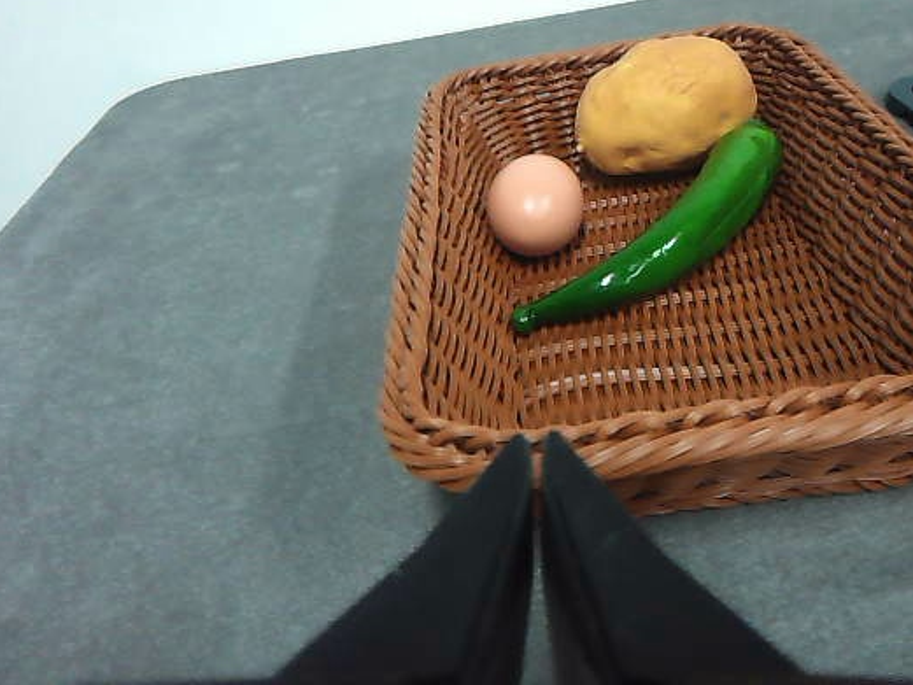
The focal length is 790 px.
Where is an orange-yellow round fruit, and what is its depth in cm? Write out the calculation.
Position in the image: (665, 105)
Edges: (587, 161), (734, 50)
Apparent size = sqrt((734 - 587)^2 + (161 - 50)^2) = 184 px
Physical size: about 9.0 cm
Depth = focal length * physical size / apparent size = 790 * 9.0 / 184 = 38.6 cm
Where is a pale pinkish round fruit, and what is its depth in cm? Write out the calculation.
Position in the image: (537, 204)
Edges: (486, 205), (582, 205)
Apparent size = 582 - 486 = 96 px
Physical size: about 4.2 cm
Depth = focal length * physical size / apparent size = 790 * 4.2 / 96 = 34.6 cm
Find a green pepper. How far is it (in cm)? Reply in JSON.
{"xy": [665, 235], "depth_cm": 32.0}
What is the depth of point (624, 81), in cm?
37.6
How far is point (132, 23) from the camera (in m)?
0.677
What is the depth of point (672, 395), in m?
0.284
